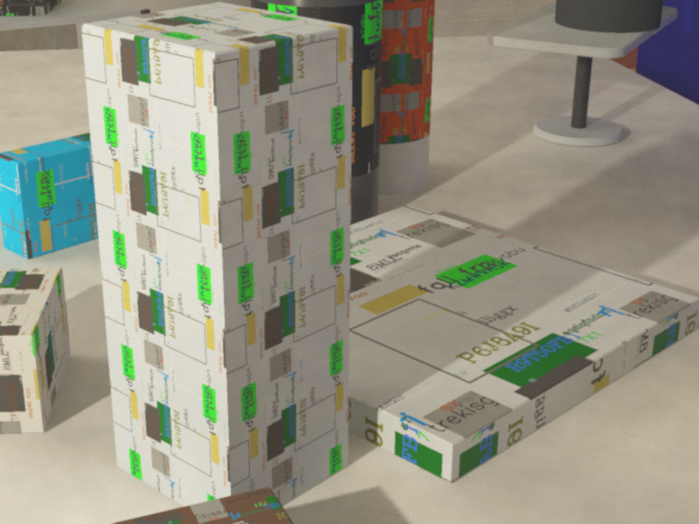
Guess how far the box at (485,336) is from the lens.
1) 130 centimeters 2) 194 centimeters 3) 87 centimeters 4) 58 centimeters
4)
Guess how far point (494,444) is from the lens.
1) 27 centimeters 2) 14 centimeters 3) 51 centimeters 4) 97 centimeters
3)
Guess how far point (420,379) is from the lens.
1) 54 centimeters 2) 93 centimeters
1)
